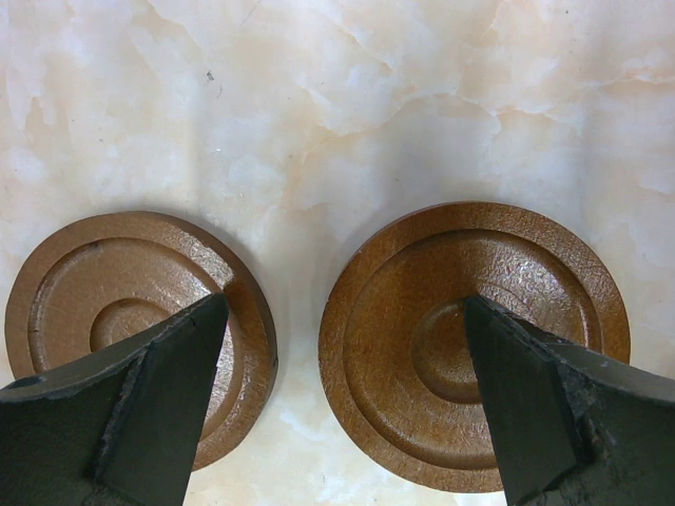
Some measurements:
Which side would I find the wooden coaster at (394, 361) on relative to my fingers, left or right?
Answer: right
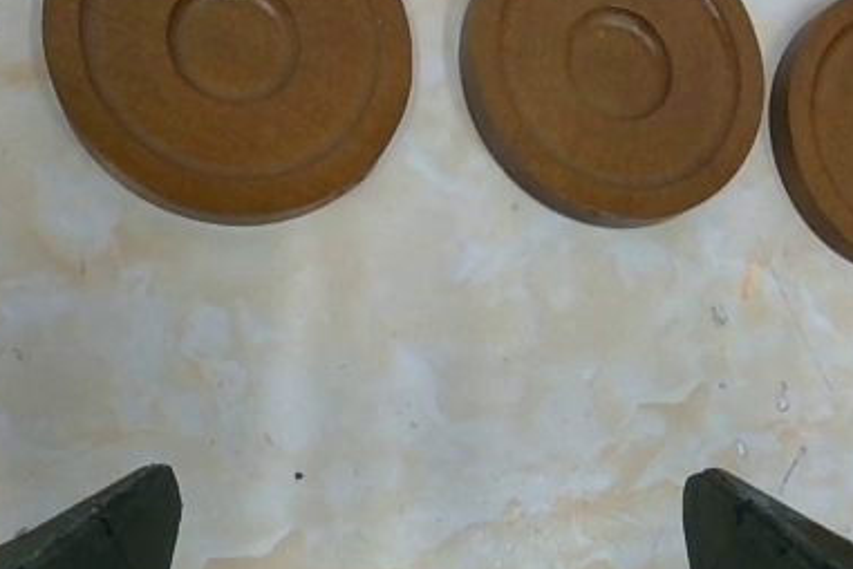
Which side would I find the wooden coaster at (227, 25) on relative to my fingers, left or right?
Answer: left
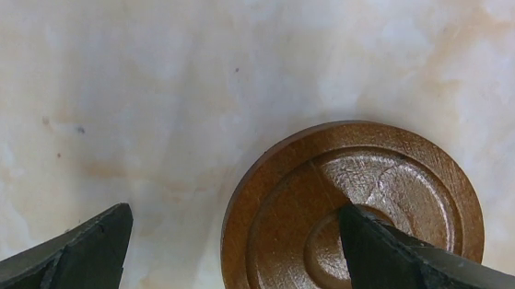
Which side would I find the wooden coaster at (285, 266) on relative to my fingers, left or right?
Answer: right
